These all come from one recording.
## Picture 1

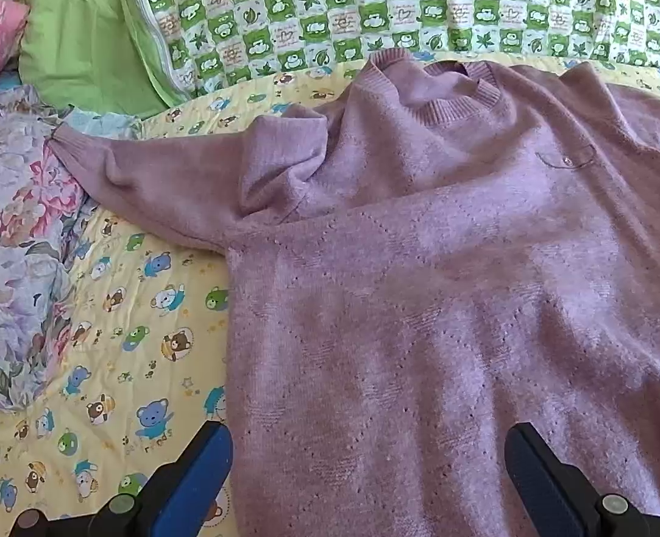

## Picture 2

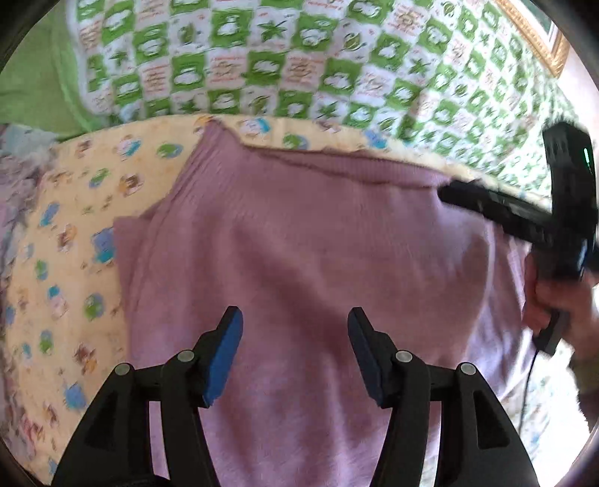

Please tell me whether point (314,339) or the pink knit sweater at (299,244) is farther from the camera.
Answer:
The pink knit sweater at (299,244)
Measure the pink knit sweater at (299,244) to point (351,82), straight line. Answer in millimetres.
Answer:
Around 164 mm
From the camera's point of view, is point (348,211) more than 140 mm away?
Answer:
Yes
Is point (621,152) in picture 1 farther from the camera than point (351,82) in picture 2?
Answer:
Yes
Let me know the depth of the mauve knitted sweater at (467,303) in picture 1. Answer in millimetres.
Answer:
Around 227 mm
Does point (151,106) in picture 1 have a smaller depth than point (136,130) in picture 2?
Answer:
No
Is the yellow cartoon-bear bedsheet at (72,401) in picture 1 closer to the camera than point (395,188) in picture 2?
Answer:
No
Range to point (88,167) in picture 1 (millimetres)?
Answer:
Around 433 mm
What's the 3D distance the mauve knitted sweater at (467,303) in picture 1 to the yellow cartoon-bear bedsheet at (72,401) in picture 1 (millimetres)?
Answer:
Around 335 mm
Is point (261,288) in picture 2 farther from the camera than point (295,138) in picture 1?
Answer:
No
